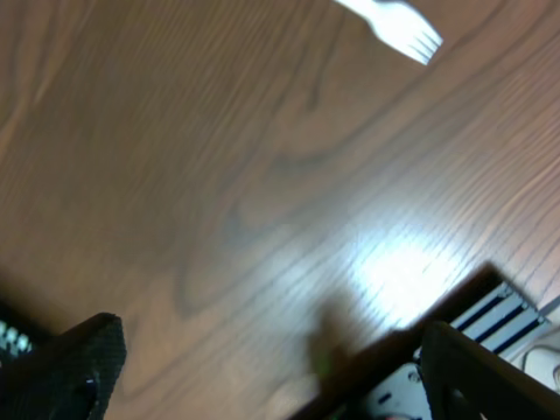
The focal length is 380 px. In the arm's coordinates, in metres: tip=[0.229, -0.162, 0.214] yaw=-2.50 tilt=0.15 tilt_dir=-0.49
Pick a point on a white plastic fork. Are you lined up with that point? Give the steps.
White plastic fork: pixel (404, 29)
Going straight down, the gripper lands at: (288, 170)
Gap right in the image ~ 0.081 m
Gap up in the image ~ 0.107 m
Image right, in the arm's axes = (cos(yaw), sin(yaw)) = (cos(-2.50), sin(-2.50)) = (-0.801, -0.598)
Image up, in the arm's axes = (-sin(yaw), cos(yaw)) = (0.598, -0.801)
Move = gap right * image right + gap up * image up = 0.081 * (-0.801, -0.598) + 0.107 * (0.598, -0.801) = (-0.001, -0.134) m
Goal = tip + move = (0.229, -0.162) + (-0.001, -0.134) = (0.228, -0.296) m
Distance to move = sqrt((-0.001)**2 + (-0.134)**2) = 0.134 m
Lined up (within 0.02 m)? 0.134 >= 0.02, so no
